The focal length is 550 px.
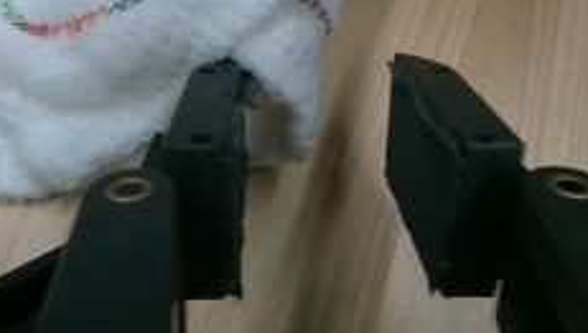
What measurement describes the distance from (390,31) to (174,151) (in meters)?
0.076

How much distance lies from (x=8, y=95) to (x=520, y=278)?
9.4 cm

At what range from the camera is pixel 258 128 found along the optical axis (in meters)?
0.096

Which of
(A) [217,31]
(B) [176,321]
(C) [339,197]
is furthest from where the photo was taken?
(C) [339,197]

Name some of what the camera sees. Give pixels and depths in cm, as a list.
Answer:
- rainbow zigzag stitching (16, 21): 10.2 cm

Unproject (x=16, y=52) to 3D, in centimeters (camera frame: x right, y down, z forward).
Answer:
(-5.2, -2.2, 10.1)

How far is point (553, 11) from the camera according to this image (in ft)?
0.438

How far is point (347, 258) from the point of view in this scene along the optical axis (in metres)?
0.111

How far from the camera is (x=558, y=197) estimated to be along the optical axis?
0.219 feet

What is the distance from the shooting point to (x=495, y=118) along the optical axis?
0.249ft

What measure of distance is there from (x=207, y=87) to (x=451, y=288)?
46 mm

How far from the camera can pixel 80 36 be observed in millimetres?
98

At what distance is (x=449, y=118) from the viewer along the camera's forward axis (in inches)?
2.99

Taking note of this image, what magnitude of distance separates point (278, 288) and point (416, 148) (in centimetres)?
4.0

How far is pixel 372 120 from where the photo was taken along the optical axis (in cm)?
12.1

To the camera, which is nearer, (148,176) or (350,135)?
(148,176)

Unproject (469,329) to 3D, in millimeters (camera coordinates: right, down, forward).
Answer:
(33, 31, 108)

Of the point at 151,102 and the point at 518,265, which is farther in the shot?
the point at 151,102
